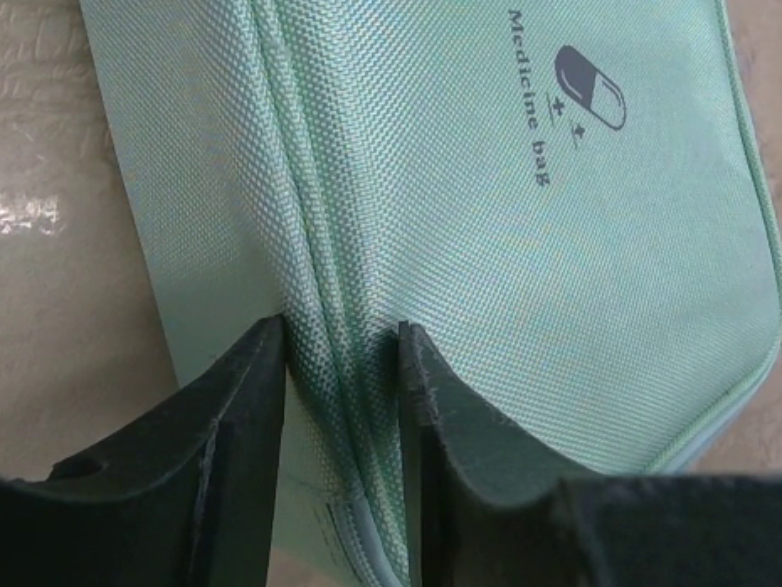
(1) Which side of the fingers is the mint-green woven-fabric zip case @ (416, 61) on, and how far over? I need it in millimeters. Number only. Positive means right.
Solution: 18
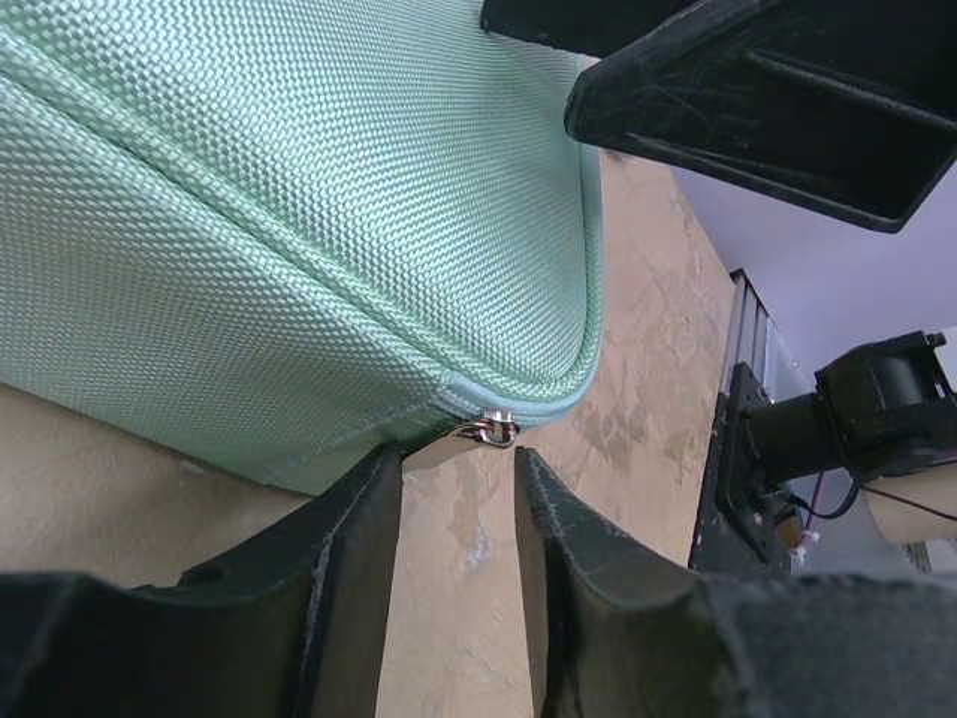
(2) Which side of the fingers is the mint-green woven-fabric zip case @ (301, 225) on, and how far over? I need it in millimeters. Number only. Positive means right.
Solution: -25
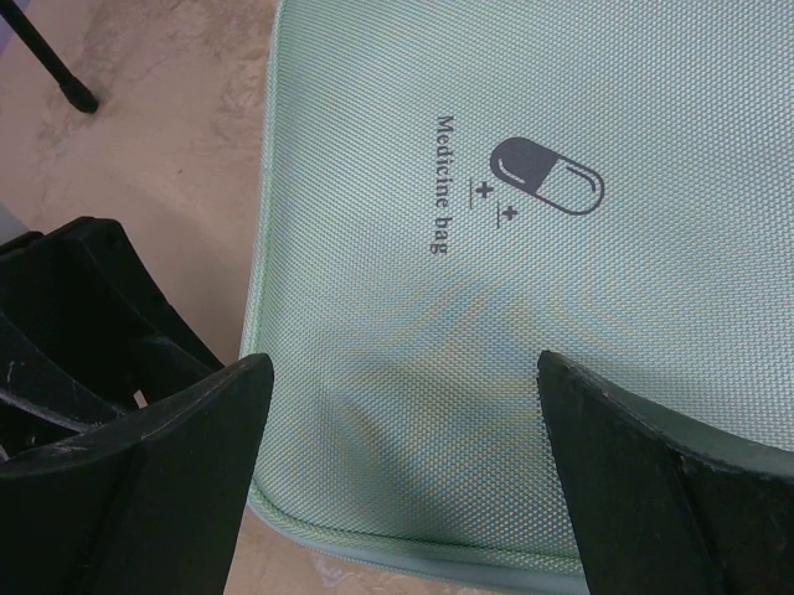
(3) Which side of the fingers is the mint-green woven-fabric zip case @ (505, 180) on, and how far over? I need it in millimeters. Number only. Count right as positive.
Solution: 35
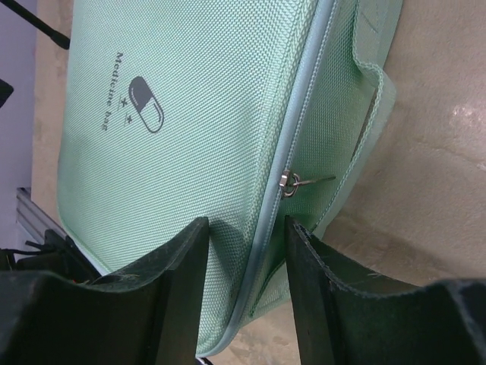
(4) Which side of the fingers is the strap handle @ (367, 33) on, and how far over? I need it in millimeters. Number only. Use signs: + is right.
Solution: 55
